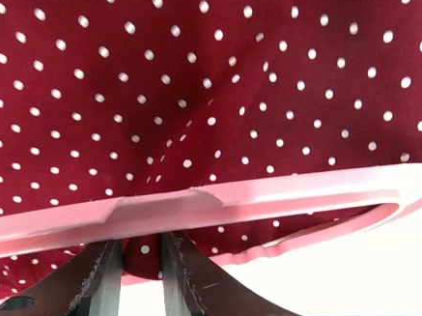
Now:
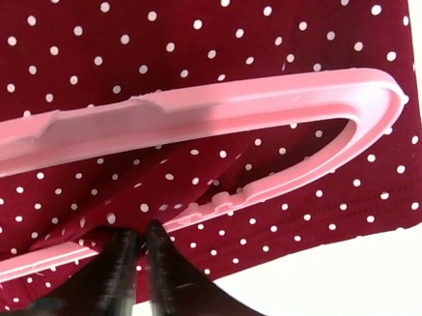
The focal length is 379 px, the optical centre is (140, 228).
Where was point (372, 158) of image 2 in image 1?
[390, 116]
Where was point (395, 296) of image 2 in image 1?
out of view
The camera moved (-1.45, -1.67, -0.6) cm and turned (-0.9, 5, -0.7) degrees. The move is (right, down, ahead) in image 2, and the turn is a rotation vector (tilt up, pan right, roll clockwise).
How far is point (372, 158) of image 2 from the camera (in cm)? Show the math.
Match in image 1: (390, 116)
Lens distortion: small
Corrected for the turn = (390, 116) rotated by (0.9, -5, 0.7) degrees = (347, 118)
Shift in y = 118 - 158 = -40 px
Pixels from centre = 118 - 228 = -110 px
Depth = (focal length × move down - pixels from centre × move ahead) / shift = (379 × (-1.67) - (-110) × (-0.6)) / (-40) = (-632.93 - 66) / (-40) = -698.93 / (-40) = 17.5 cm
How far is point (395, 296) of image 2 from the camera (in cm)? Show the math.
Match in image 1: out of view, so can't triangulate
Depth ≈ 20.4 cm
